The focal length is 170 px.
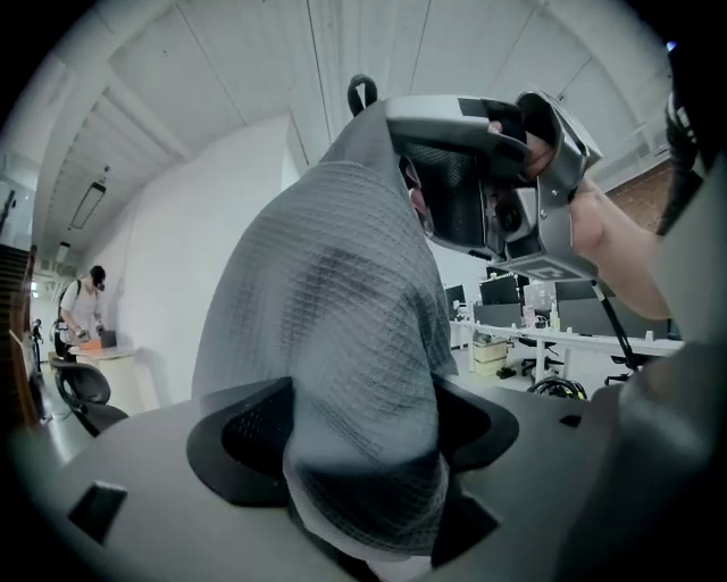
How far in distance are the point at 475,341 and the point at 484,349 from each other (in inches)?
8.20

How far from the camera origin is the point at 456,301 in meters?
2.628

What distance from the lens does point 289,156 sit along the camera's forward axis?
1081 millimetres

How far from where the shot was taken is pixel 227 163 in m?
0.962

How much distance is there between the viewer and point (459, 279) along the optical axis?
3574mm

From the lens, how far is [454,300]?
2.683 m

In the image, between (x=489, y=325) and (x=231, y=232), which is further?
(x=489, y=325)

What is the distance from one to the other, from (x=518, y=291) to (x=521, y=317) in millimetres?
274

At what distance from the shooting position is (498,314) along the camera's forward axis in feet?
5.402

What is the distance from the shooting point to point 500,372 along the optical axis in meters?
1.890

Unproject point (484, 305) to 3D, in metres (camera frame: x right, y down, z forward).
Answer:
(1.605, 0.159, 1.977)

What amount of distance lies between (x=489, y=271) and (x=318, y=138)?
4.115m

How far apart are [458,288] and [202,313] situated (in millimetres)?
3169

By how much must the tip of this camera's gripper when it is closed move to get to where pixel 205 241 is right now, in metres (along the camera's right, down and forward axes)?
(-1.077, -0.405, 0.793)

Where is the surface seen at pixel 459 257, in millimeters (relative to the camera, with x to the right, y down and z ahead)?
(2249, -825, 3621)

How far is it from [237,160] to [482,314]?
2994mm

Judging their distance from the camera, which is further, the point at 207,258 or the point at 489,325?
the point at 489,325

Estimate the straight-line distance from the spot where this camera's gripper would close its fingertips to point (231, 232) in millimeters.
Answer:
1242

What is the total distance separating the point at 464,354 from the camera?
10.046ft

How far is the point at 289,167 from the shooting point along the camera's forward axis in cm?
109.0

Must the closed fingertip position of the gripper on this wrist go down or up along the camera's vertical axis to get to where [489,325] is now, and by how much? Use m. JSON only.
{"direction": "down", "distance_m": 0.346}

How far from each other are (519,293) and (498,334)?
0.517 meters

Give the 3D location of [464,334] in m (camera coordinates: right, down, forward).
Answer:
(2.252, 0.923, 3.424)
